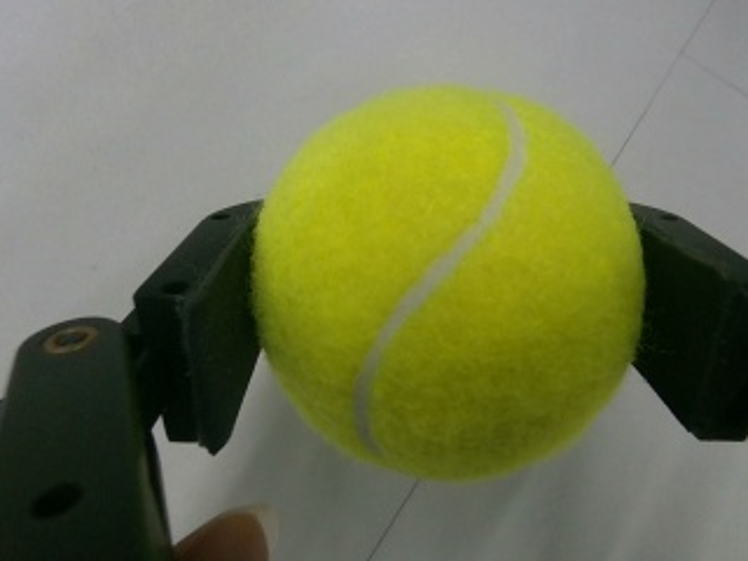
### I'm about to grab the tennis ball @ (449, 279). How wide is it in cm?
6.7 centimetres

